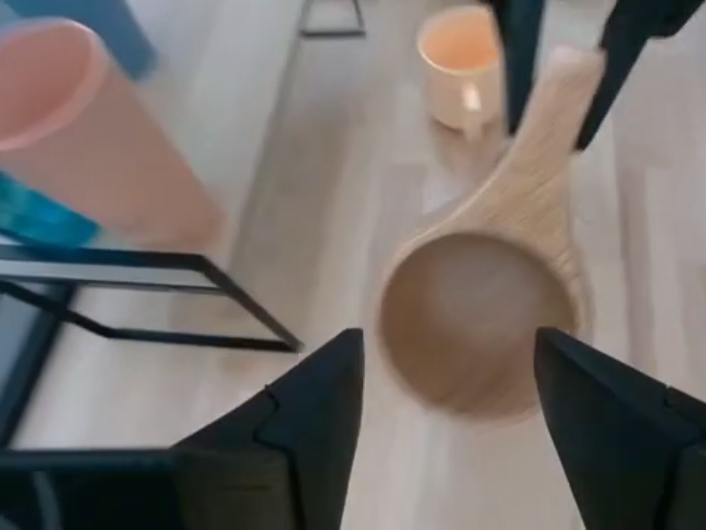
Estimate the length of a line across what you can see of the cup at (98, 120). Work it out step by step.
Actual size: about 6.9 cm
Edge pixels: (54, 199), (124, 76)
Apparent size = sqrt((124 - 54)^2 + (199 - 76)^2) = 142 px
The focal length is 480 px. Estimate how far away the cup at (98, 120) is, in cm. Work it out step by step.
Depth = focal length * actual size / apparent size = 480 * 6.9 / 142 = 23.3 cm
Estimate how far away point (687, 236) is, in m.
0.432
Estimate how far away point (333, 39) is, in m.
0.600
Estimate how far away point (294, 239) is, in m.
0.483
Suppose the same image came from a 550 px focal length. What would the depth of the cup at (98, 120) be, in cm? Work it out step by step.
Depth = focal length * actual size / apparent size = 550 * 6.9 / 142 = 26.7 cm
